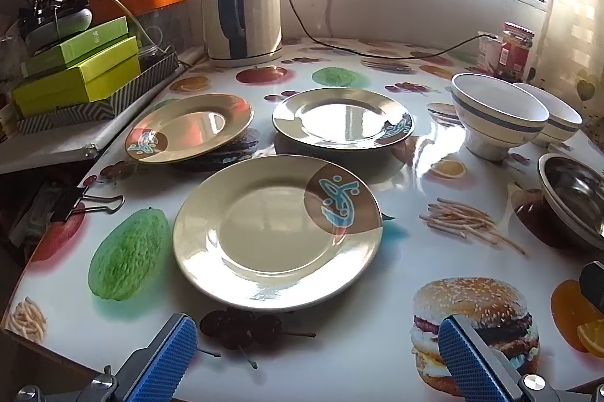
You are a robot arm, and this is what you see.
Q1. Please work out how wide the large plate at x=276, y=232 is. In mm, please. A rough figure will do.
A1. 145

